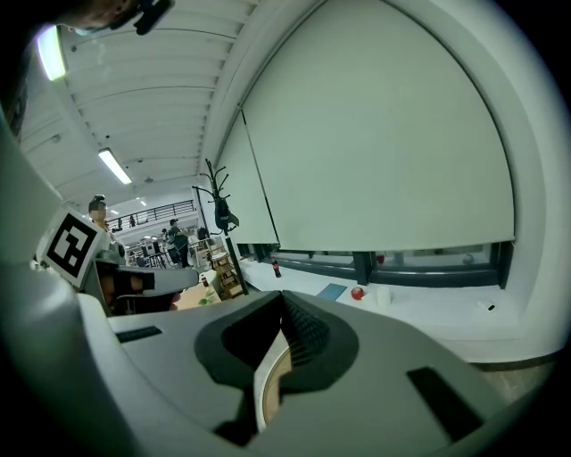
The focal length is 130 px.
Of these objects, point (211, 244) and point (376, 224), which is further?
point (211, 244)

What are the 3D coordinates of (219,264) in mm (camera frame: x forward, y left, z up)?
(2451, 1278, -763)

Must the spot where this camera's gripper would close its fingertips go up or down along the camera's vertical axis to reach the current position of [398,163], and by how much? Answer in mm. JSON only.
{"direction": "up", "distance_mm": 350}

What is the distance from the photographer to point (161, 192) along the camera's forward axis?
2.745 metres

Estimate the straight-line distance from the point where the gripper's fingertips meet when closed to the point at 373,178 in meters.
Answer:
0.758

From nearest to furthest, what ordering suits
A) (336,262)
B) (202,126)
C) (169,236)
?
(336,262)
(202,126)
(169,236)

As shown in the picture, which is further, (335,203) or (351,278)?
(351,278)

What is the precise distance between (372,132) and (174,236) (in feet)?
15.789

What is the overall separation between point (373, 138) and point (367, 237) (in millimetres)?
546

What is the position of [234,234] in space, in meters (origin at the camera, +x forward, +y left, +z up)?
(2.762, 1.059, -0.180)

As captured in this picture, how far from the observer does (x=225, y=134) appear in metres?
1.864

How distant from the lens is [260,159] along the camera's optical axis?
1.336m

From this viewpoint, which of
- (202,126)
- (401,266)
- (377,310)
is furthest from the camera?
(202,126)

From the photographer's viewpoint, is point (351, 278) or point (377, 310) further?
point (351, 278)

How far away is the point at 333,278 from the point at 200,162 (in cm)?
334.4

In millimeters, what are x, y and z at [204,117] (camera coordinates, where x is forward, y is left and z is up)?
(1633, 1273, 1741)

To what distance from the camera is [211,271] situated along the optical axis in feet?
7.322

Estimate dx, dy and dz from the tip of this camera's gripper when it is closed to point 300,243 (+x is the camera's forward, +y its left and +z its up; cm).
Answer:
(109.5, -15.1, -10.4)

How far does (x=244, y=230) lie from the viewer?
221.7 cm

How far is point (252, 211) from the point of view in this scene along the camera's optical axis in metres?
1.791

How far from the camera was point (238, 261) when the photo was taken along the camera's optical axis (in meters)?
2.690

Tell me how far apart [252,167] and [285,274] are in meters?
1.311

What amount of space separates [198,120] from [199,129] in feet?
0.793

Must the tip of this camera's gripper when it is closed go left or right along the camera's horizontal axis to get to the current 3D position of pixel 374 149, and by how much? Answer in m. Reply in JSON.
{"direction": "right", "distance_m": 0.469}

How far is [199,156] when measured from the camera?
2.525 meters

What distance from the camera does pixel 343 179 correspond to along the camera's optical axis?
0.745m

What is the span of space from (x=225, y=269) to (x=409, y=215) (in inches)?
104.40
